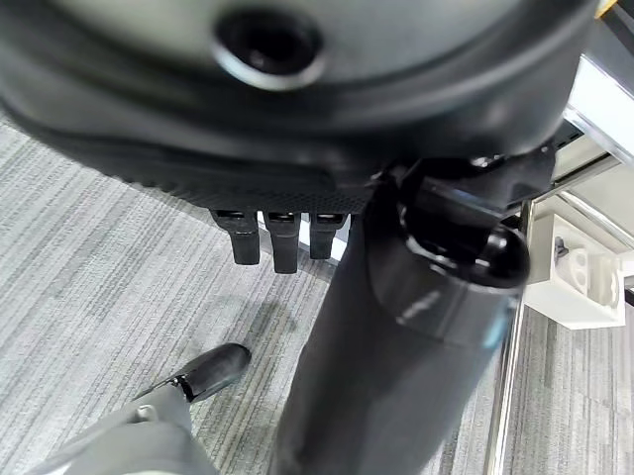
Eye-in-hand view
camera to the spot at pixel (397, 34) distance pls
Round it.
Close to 4 cm.
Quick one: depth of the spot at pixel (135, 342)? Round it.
Roughly 56 cm.
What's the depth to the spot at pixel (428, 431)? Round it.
I'd say 7 cm.
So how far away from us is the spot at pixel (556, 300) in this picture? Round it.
That's 89 cm.
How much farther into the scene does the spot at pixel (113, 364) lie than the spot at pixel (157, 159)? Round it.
About 48 cm further away.
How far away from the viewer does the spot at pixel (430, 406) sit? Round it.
Looks like 7 cm.
